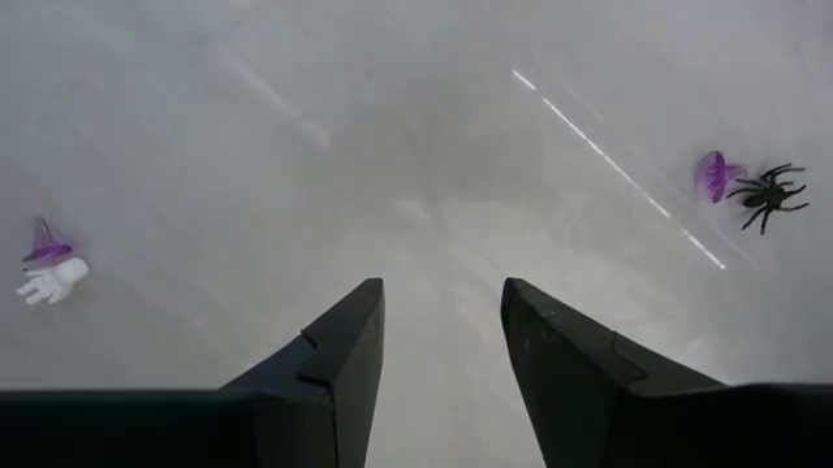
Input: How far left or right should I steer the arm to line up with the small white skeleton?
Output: 0.191 metres to the left
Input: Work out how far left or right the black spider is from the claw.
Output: 0.156 metres to the right
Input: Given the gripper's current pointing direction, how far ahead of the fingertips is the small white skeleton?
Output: 0.094 metres
